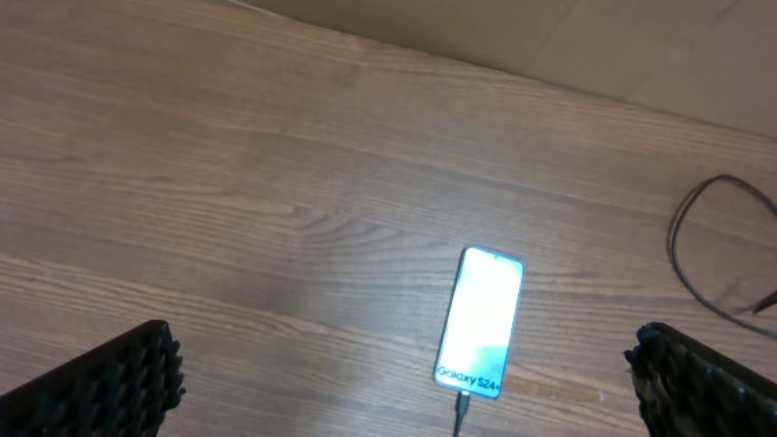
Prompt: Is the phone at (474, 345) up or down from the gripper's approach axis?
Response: Down.

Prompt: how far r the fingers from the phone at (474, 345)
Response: Roughly 438 mm.

